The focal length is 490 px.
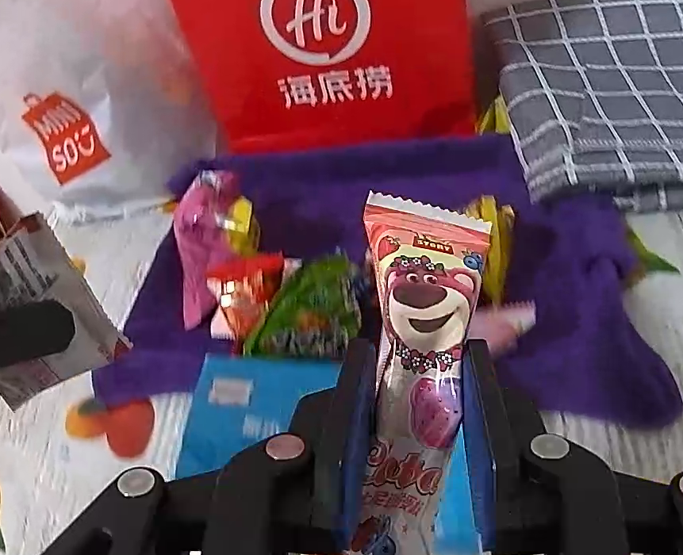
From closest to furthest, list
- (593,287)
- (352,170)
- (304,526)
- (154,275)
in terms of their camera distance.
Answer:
1. (304,526)
2. (593,287)
3. (154,275)
4. (352,170)

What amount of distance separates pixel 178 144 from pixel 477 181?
0.275 m

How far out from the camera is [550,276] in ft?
1.002

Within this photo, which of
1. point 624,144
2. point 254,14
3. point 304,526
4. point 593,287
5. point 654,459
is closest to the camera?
point 304,526

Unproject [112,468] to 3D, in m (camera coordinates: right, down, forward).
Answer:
(-0.164, 0.135, 0.299)

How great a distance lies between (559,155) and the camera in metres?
0.303

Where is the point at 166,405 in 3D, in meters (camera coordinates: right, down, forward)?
(-0.126, 0.092, 0.326)

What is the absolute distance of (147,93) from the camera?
38.9 centimetres

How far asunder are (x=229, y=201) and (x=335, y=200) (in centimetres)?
9.8

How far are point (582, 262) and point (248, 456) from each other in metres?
0.271

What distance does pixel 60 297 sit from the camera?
15.6cm

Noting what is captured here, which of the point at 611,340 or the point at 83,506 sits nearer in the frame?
the point at 611,340

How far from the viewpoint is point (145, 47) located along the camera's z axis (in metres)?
0.384

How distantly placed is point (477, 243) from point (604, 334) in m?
0.157

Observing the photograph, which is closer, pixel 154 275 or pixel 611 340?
pixel 611 340

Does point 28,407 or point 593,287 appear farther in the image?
point 28,407

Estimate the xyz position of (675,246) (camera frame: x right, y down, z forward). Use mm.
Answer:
(241, -18, 296)

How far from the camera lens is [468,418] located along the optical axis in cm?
9.8

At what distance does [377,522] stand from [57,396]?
353 millimetres

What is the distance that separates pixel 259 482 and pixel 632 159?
32.4 centimetres

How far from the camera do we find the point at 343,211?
0.402m

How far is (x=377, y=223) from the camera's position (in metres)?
0.140

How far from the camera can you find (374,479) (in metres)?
0.103
